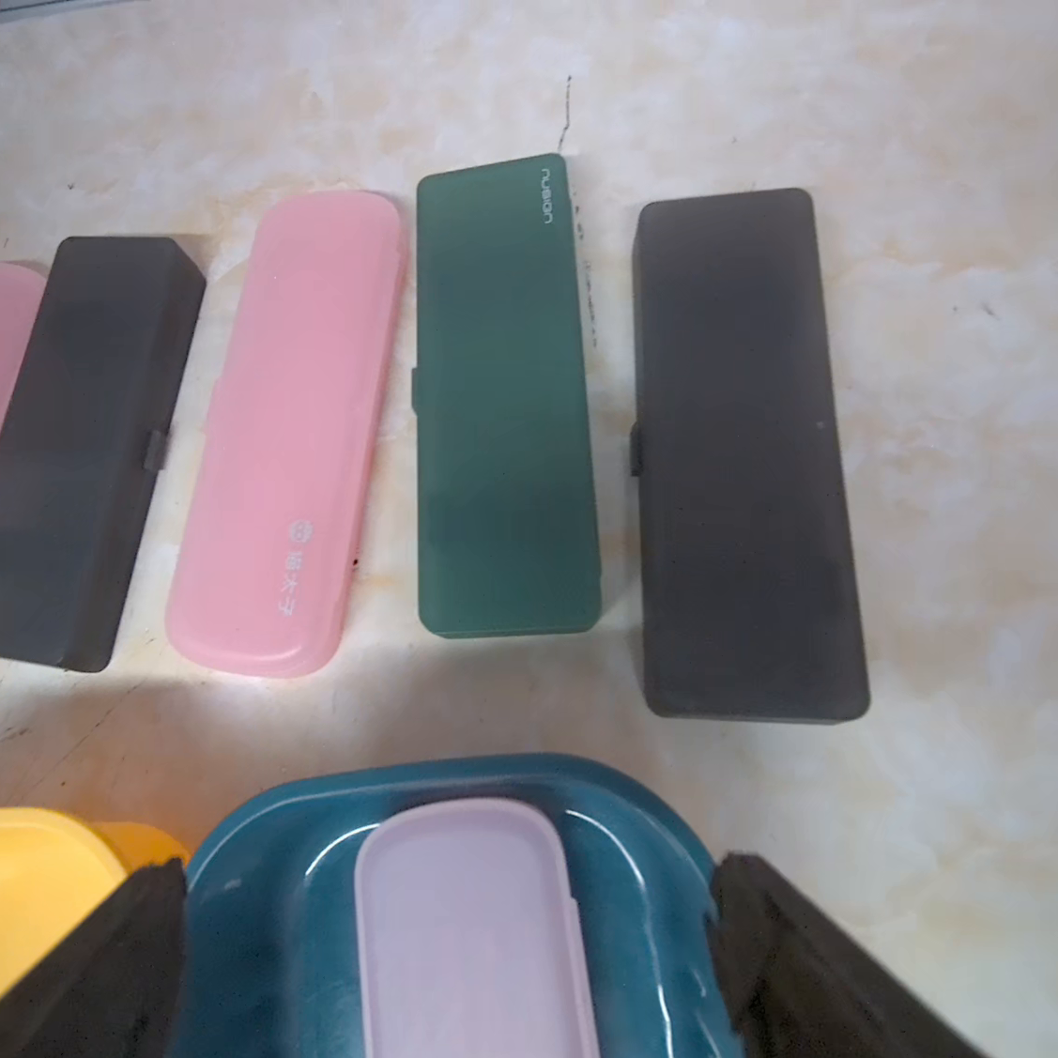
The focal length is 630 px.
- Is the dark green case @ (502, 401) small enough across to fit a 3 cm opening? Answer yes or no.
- no
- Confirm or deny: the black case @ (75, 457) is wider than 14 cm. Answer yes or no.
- no
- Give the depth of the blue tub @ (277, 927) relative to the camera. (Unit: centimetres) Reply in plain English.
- About 23.4 cm from the camera.
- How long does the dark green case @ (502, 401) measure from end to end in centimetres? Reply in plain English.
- 20.6 cm, roughly.
